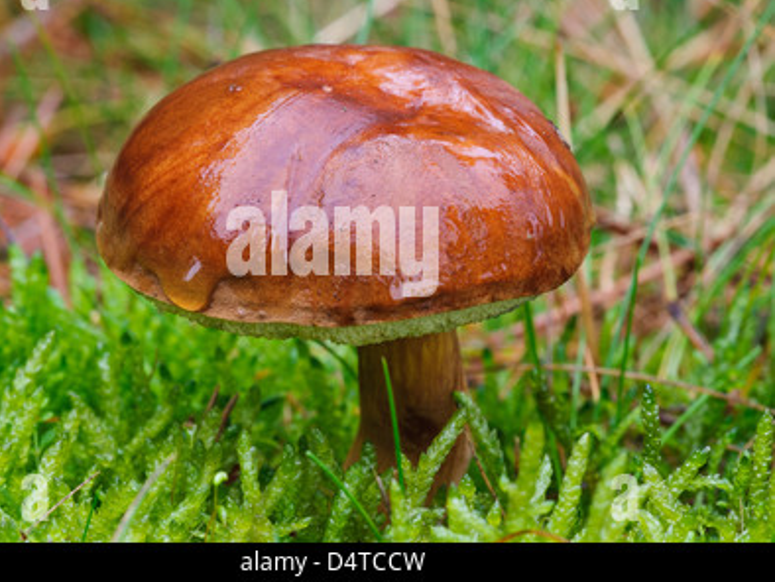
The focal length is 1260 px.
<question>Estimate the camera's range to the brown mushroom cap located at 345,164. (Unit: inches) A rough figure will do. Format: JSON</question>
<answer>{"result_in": 6}</answer>
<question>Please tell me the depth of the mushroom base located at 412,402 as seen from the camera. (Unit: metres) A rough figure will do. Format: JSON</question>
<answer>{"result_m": 0.20}</answer>
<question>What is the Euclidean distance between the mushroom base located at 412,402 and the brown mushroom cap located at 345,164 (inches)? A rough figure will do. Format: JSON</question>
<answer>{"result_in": 2}</answer>
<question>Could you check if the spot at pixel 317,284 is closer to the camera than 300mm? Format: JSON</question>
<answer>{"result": true}</answer>
